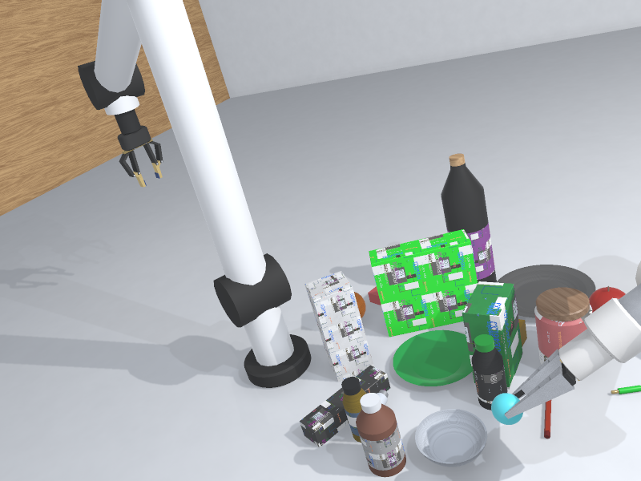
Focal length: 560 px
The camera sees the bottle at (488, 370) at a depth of 886 millimetres.
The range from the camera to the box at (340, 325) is 1039 millimetres.
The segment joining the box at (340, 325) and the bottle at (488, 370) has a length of 281 millimetres.
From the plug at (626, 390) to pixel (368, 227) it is 918 millimetres.
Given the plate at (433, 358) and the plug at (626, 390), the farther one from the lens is the plate.
